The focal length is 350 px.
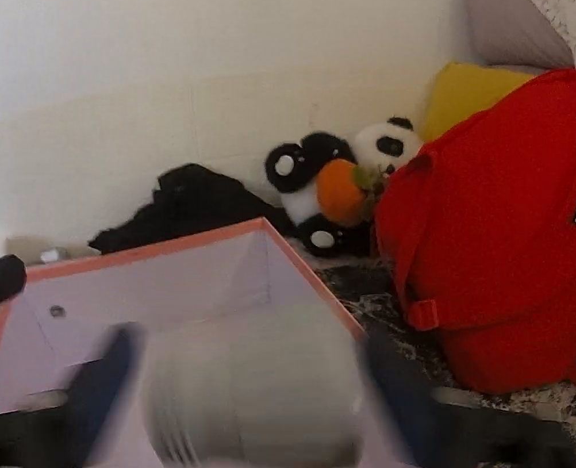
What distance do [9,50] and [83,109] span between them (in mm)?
221

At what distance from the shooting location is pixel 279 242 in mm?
374

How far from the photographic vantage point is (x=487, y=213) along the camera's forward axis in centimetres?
33.9

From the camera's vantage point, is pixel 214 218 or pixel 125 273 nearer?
pixel 125 273

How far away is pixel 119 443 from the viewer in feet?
0.90

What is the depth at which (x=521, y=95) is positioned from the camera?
362 millimetres

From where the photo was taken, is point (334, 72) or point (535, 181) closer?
point (535, 181)

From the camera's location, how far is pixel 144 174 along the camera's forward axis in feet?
2.17

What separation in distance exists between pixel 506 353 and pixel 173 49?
687 mm

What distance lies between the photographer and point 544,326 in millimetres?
282

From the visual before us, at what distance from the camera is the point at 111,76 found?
559mm

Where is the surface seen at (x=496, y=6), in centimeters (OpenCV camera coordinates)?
(44.1, -45.8, 52.0)

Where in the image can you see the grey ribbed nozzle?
[252, 397]

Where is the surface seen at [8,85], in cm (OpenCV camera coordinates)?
(-54.8, -30.3, 50.1)

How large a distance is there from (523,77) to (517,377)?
0.50 m

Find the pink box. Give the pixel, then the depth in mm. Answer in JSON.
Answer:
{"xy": [165, 255], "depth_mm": 376}

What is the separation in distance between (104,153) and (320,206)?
43.2 cm

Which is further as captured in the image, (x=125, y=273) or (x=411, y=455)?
(x=125, y=273)

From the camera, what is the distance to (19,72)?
49.6 centimetres
